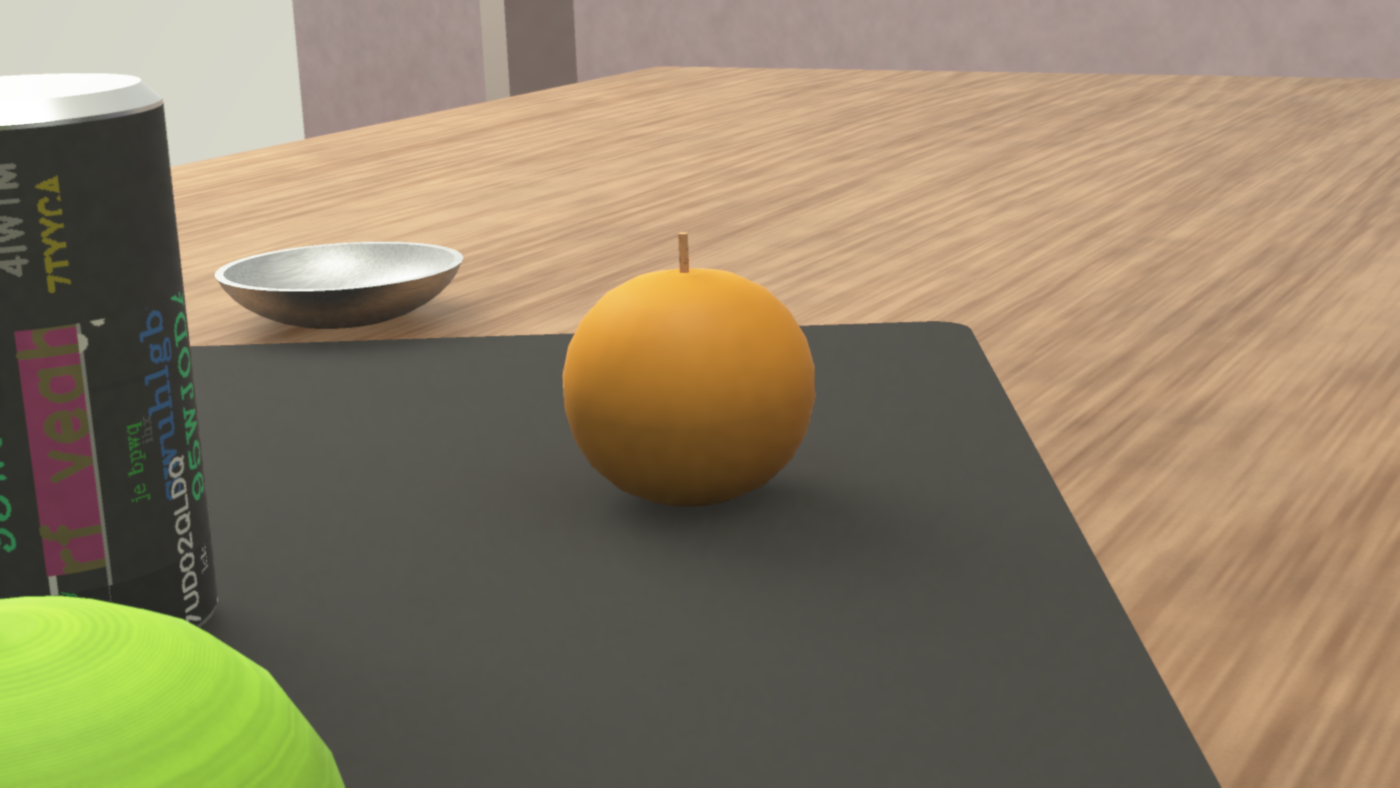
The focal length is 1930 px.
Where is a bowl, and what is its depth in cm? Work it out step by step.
Pixel: (340, 274)
Edges: (228, 294), (453, 277)
Size in pixels = √((453 - 228)² + (294 - 277)²) = 226 px
Real size ≈ 8.2 cm
Distance from the camera = focal length · real size / size in pixels = 1930 · 8.2 / 226 = 70.0 cm
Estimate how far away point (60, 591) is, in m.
0.397
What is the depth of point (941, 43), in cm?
414.8
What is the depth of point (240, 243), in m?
0.905
